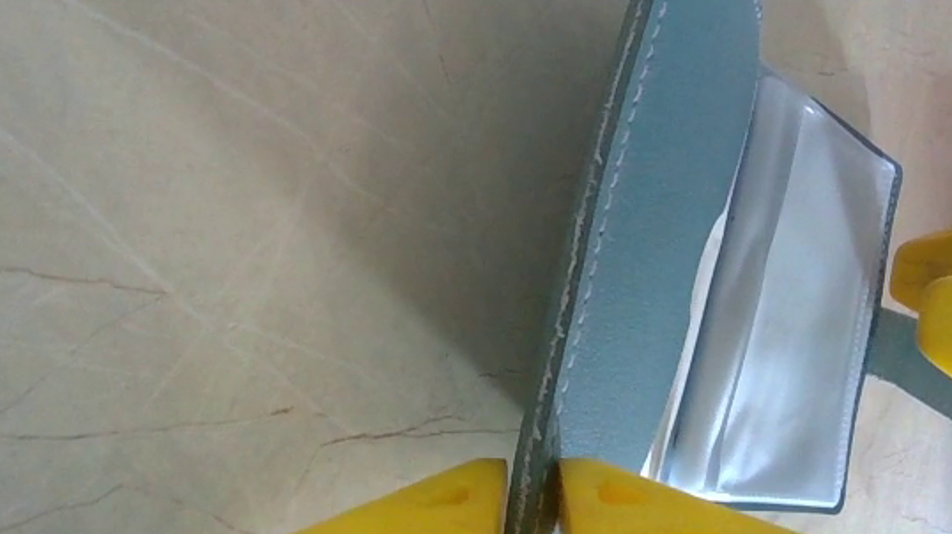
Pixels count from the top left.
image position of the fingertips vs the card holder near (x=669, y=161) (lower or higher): Lower.
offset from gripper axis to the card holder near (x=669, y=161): Right by 2.2 cm / up by 3.5 cm.
